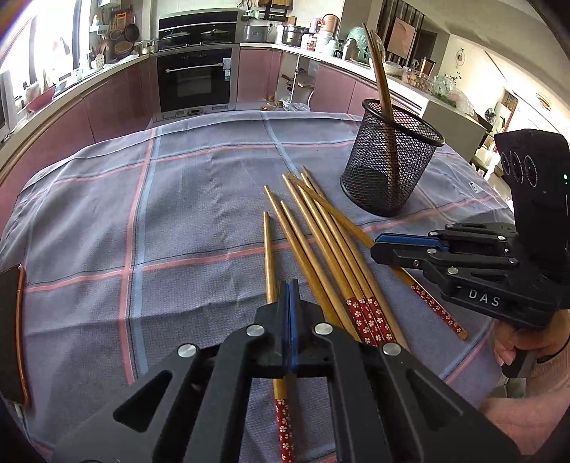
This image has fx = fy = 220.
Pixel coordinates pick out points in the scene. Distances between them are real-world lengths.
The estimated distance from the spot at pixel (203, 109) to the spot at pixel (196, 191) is 232.7 cm.
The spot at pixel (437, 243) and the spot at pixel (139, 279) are 22.1 cm apart.
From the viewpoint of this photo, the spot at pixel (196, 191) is 19.7 cm away.
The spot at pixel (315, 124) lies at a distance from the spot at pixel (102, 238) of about 32.9 cm.
